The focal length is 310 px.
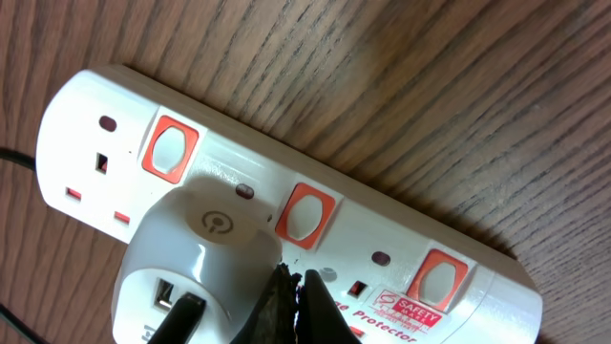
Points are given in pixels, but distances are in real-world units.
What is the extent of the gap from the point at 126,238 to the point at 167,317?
0.064 metres

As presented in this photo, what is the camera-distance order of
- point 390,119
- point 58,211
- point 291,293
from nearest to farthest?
point 291,293
point 390,119
point 58,211

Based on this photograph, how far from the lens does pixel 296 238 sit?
0.377ft

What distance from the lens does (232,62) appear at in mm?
119

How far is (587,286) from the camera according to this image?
0.429ft

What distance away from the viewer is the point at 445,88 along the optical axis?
0.109m

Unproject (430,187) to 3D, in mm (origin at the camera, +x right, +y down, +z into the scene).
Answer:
(52, 7, 125)

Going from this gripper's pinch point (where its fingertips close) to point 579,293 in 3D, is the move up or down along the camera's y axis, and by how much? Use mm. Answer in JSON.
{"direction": "down", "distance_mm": 18}

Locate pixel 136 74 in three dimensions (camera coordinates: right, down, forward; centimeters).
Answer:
(-6.5, -3.8, 12.0)

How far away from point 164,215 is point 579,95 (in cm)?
13.8

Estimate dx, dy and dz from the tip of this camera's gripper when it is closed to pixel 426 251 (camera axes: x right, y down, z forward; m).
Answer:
(0.046, -0.005, 0.019)

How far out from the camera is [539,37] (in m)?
0.098

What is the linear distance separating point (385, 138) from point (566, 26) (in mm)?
64

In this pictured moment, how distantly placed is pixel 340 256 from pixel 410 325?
0.042 meters

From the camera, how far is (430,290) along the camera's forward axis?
0.381 ft

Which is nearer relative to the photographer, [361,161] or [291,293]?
[291,293]

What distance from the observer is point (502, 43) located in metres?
0.100

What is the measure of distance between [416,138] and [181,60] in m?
0.096

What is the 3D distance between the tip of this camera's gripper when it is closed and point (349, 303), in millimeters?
40

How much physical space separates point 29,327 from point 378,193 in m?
0.279

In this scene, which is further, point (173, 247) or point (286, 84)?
point (286, 84)

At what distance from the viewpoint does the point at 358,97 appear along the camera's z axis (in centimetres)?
11.6

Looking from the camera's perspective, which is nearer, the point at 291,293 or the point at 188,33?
the point at 291,293

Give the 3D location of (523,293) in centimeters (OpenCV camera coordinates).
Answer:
(8.3, 4.6, 11.5)

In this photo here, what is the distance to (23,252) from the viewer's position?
193mm

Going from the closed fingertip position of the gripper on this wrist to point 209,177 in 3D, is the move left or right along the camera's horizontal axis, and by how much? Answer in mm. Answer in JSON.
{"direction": "left", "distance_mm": 33}

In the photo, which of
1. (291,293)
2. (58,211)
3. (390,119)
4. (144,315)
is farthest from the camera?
(58,211)
